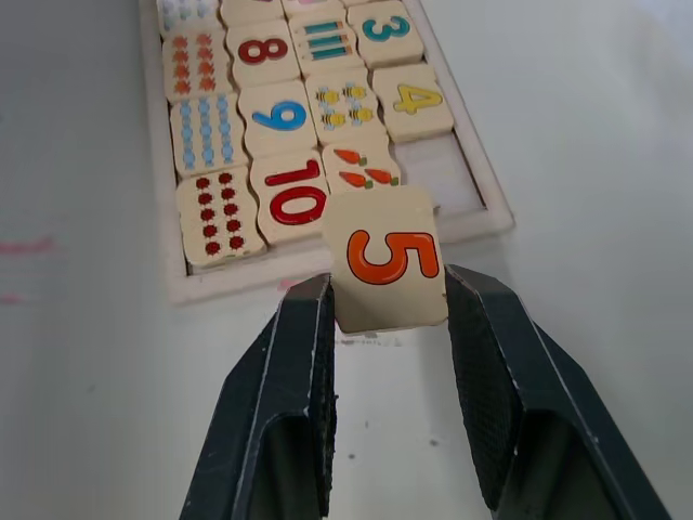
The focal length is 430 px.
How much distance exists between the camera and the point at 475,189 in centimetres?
16.5

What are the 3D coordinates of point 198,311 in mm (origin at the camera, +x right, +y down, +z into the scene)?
(-51, 19, 146)

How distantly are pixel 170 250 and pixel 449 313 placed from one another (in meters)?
0.104

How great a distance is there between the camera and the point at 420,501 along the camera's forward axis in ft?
0.419

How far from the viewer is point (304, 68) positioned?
18.0 cm

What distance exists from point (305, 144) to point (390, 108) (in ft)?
0.126

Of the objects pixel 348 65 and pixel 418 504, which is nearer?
pixel 418 504

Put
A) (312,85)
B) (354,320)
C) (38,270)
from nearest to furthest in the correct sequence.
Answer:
(354,320)
(38,270)
(312,85)

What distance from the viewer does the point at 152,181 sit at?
0.165 meters

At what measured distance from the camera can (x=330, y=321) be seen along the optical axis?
87 millimetres

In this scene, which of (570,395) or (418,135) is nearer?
(570,395)

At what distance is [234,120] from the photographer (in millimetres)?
170

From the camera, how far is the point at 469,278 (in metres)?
0.089

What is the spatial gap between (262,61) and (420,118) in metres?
0.072

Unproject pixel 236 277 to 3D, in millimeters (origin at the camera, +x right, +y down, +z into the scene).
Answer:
(-39, 7, 149)

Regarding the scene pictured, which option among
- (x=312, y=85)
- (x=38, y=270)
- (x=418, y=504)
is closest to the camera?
(x=418, y=504)

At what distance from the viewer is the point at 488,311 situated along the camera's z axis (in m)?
0.075

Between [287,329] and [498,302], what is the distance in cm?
3.8

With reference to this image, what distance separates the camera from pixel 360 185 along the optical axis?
0.525 feet

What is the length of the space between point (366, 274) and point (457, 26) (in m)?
0.158

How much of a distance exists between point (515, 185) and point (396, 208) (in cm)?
8.7

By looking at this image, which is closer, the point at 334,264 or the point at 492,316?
the point at 492,316

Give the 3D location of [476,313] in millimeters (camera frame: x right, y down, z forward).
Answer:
(24, 10, 79)
